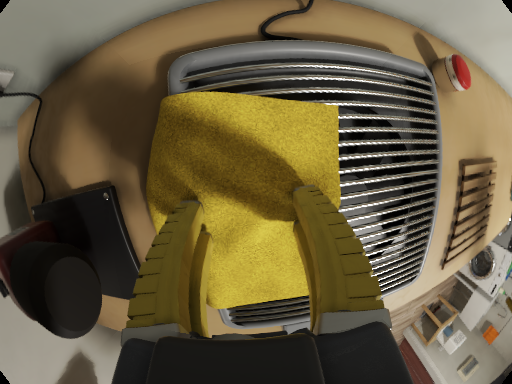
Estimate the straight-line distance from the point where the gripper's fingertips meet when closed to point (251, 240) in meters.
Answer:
0.028

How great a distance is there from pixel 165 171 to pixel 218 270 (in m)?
0.109

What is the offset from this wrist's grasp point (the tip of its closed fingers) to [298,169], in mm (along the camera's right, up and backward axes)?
(40, 41, -7)

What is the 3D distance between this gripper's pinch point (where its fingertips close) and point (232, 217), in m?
0.020

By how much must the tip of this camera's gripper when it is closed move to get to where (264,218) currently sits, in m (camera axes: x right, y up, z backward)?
(0.012, 0.001, -0.006)

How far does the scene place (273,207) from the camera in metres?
0.147

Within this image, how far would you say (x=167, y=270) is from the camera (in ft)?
0.246

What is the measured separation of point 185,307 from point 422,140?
0.262m

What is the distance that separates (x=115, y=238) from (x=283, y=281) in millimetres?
233

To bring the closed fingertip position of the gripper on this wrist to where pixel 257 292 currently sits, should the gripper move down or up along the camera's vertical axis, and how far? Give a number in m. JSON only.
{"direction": "down", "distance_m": 0.087}

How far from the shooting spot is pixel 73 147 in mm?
189

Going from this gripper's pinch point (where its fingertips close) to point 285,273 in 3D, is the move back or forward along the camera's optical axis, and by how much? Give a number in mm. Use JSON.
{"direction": "forward", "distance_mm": 35}

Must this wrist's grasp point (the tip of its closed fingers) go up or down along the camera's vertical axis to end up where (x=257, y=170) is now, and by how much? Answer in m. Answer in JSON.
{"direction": "up", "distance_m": 0.040}

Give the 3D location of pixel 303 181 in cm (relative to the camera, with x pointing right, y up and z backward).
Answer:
(3.8, 0.8, -14.8)

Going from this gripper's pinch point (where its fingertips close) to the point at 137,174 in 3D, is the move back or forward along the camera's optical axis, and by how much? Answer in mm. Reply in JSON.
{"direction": "forward", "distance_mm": 59}

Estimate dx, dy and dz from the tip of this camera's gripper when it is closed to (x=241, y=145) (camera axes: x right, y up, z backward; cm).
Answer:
(-0.7, 6.0, -0.4)

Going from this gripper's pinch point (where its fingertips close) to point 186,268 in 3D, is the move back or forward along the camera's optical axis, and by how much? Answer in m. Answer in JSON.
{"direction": "back", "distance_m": 0.058}

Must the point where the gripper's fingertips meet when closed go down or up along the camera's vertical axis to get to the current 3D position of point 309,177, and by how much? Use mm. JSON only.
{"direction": "up", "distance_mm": 35}

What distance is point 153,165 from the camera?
0.542 feet

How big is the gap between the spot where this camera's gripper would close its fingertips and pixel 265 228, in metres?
0.021
